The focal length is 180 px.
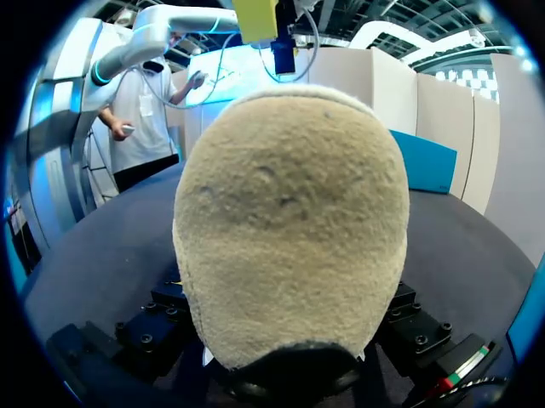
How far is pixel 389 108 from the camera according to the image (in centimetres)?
136.9

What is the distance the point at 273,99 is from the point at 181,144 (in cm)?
241.5

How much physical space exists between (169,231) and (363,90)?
1865mm

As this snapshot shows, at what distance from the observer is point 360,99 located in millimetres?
1380

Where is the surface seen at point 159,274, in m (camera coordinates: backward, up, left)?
(-0.129, -0.060, 0.115)

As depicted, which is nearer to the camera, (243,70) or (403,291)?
(403,291)

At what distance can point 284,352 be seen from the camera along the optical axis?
0.119 feet

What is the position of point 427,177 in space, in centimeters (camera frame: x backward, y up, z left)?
(-36.8, 8.7, -38.7)

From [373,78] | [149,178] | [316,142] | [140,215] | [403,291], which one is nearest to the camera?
[316,142]

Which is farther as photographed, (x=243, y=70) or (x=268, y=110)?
(x=243, y=70)

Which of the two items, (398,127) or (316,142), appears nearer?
(316,142)

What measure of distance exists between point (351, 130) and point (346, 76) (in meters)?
1.95

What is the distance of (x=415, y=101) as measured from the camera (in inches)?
54.88

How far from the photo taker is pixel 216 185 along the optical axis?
0.141ft

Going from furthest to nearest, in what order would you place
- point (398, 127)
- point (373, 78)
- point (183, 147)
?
point (183, 147) → point (398, 127) → point (373, 78)

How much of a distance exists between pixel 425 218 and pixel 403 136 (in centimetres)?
20.5

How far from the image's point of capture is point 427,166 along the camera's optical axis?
355mm

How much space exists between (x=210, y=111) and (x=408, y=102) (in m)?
2.21

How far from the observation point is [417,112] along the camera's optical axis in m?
1.47

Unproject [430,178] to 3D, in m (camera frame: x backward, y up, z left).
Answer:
(-0.369, 0.084, -0.403)

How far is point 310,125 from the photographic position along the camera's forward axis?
0.04 metres

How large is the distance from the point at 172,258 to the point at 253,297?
0.502 feet

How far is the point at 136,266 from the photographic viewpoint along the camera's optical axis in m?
0.13
